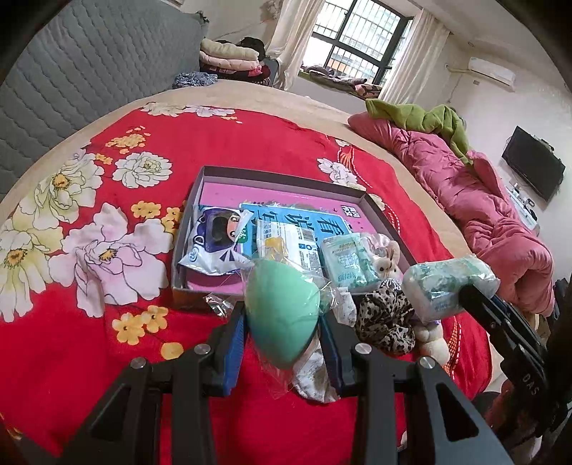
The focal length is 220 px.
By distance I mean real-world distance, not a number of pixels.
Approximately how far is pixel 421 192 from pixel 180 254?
0.829 meters

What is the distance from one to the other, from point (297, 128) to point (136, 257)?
23.12 inches

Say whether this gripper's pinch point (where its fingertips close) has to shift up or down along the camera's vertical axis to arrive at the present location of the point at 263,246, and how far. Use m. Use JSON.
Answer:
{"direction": "up", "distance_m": 0.038}

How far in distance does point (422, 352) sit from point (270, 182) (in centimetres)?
33.7

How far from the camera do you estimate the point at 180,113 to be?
1.556ft

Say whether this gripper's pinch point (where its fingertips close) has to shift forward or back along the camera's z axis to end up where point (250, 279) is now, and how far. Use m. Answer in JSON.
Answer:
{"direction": "back", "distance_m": 0.021}

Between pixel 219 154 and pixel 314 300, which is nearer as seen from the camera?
pixel 314 300

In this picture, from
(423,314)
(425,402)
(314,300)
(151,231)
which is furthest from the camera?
(151,231)

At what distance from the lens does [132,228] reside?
0.717 ft

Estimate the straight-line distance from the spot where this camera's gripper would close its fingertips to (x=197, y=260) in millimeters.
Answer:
99

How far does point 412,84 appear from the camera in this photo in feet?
6.497

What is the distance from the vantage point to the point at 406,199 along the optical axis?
1.778 ft

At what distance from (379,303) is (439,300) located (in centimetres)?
6.7

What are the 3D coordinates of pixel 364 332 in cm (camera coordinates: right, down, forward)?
(7.4, 7.5, 18.3)

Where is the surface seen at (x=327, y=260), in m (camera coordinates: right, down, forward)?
(0.050, 0.012, 0.243)

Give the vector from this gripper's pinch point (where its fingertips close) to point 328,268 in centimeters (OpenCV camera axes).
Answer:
(5.0, -1.5, 10.6)

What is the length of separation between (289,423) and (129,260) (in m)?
0.209

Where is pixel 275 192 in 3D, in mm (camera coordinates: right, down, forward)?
(-13, -94, 354)

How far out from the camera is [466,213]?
601 mm

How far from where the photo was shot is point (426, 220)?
0.471m

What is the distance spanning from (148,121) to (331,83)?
9.014 feet

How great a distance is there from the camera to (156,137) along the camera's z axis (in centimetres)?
36.6

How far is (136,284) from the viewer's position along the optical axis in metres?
0.167

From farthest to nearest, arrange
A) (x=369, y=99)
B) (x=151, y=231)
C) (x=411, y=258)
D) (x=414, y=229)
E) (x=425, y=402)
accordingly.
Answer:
1. (x=369, y=99)
2. (x=414, y=229)
3. (x=411, y=258)
4. (x=151, y=231)
5. (x=425, y=402)

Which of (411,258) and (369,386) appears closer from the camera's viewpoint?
(369,386)

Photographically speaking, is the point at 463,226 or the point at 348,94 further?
the point at 348,94

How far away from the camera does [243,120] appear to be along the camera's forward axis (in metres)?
0.534
